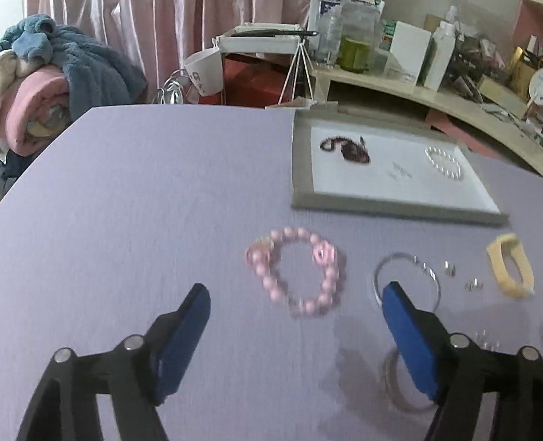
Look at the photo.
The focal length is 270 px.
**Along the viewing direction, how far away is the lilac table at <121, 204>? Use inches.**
approximately 11 in

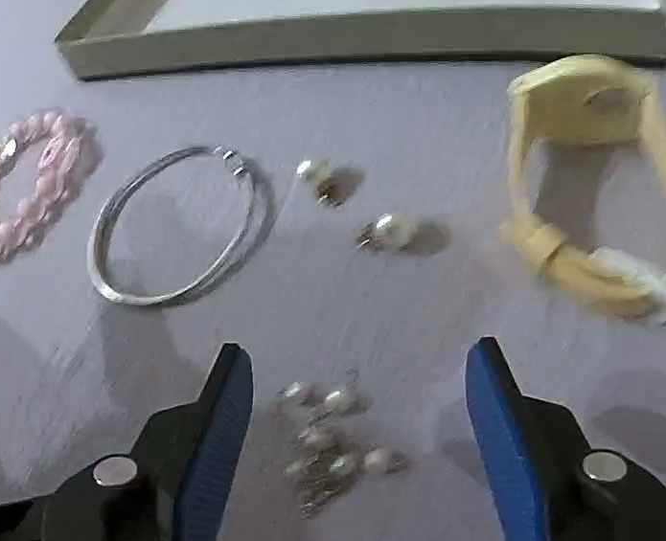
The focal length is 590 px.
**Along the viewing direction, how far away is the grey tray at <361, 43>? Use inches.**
approximately 9 in

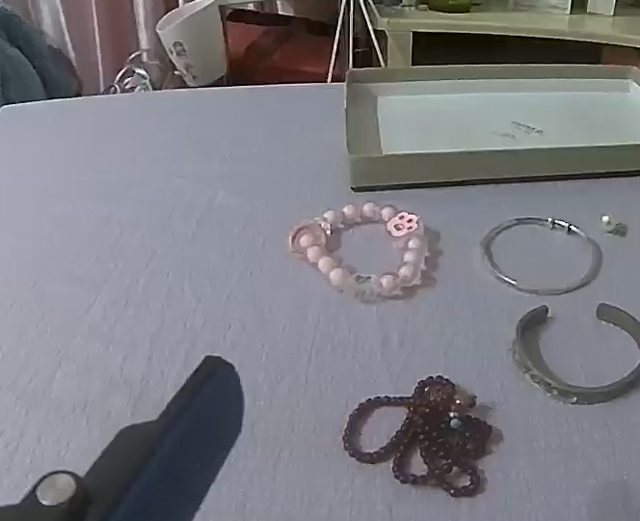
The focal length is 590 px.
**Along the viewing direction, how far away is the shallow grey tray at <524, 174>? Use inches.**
approximately 16 in

